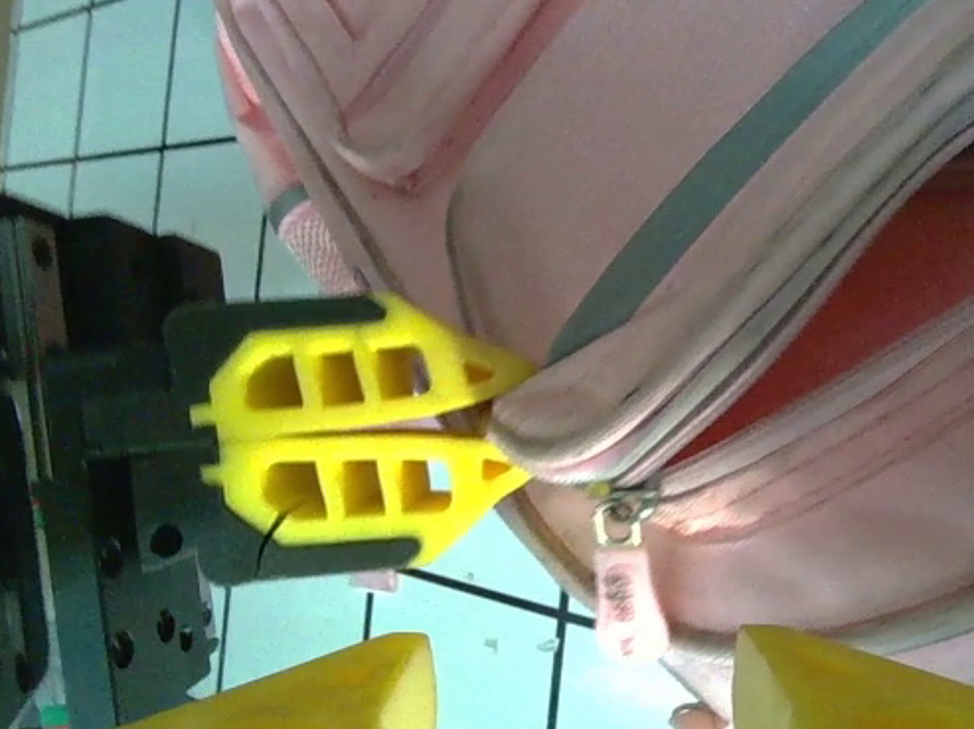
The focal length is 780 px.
- The gripper stays where it is. In which sideways direction in the picture should the backpack at pixel (860, 407) be moved to line up with it?
- left
- Seen in this image, does the gripper lie right or left of the zip slider at pixel (631, 625)?
- left
- Regarding the picture, is the backpack at pixel (860, 407) down or up from the zip slider at pixel (631, 625)?
- up
